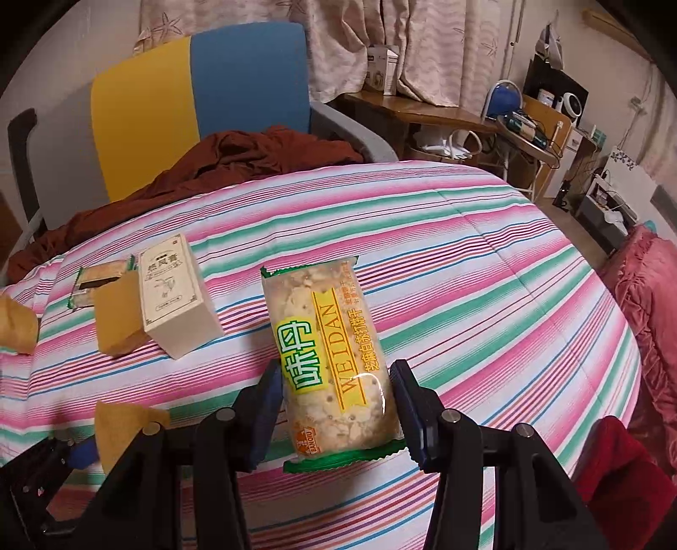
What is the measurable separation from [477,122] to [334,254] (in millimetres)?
960

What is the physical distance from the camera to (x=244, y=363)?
0.620 feet

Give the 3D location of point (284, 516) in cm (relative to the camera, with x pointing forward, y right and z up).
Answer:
(12.0, -3.4, -14.1)

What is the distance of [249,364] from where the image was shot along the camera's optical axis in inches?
7.42

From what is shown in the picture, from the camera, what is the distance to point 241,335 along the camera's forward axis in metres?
0.203

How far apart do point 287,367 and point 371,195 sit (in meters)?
0.290

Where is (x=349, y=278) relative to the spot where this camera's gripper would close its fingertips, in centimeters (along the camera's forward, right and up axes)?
(0.1, 0.5, 4.6)

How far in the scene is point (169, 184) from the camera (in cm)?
38.7

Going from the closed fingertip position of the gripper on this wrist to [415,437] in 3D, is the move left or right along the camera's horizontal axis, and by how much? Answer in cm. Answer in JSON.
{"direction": "right", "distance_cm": 2.3}

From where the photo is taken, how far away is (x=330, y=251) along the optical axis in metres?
0.265

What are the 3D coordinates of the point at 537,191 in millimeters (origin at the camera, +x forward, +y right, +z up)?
(1343, 1435, 755)

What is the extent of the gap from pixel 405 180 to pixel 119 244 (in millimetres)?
441

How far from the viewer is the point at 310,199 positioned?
0.320 metres

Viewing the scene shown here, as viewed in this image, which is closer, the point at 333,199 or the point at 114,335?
the point at 114,335

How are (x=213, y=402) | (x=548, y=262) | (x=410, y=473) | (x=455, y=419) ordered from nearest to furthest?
(x=455, y=419) < (x=410, y=473) < (x=213, y=402) < (x=548, y=262)

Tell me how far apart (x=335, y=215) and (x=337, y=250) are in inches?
2.37

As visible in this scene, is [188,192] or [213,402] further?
[188,192]

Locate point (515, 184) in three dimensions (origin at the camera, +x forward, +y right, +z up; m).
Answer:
(1.364, 1.222, 0.769)

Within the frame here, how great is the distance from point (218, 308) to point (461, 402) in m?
0.219

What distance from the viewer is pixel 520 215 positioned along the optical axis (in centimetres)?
35.1

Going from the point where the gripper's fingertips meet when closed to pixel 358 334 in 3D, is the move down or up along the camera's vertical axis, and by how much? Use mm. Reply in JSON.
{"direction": "up", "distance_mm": 20}

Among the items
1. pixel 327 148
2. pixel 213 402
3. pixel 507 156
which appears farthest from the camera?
pixel 507 156

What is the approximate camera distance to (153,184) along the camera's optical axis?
1.418 ft

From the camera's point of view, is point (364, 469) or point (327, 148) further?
point (327, 148)

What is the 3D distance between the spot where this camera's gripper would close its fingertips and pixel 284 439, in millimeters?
76

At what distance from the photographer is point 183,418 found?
15.6 cm

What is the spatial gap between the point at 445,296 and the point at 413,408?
181mm
